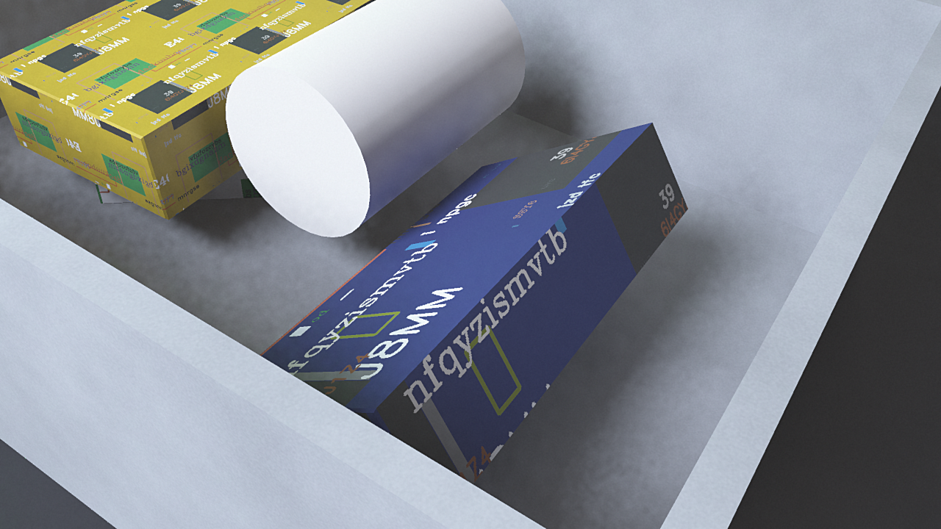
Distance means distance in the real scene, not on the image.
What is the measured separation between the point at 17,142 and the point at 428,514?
36.0 centimetres

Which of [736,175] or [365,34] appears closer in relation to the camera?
[365,34]

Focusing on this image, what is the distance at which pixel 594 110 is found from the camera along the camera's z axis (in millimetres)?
436

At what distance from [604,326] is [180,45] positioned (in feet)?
0.71

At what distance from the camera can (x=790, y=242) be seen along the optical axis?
398 millimetres

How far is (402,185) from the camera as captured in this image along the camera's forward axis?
32.7 centimetres

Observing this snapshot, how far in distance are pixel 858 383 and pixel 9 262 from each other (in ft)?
0.99

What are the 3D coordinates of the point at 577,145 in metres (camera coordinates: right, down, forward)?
(0.042, -0.047, 0.334)

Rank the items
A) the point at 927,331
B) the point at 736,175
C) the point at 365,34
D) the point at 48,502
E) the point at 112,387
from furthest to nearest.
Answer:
the point at 736,175, the point at 927,331, the point at 365,34, the point at 48,502, the point at 112,387

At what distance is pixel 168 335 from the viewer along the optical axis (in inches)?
6.85

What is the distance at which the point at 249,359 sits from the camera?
0.560 ft

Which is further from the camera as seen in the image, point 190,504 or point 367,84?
point 367,84

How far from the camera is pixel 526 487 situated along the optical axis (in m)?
0.29

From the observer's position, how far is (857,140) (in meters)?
0.37

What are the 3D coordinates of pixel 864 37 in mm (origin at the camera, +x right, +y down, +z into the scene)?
(160, -92, 343)

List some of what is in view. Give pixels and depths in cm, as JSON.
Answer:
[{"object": "mug", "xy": [371, 106], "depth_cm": 30.1}]

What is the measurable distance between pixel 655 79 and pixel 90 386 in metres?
0.29

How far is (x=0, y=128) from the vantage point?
42.4cm
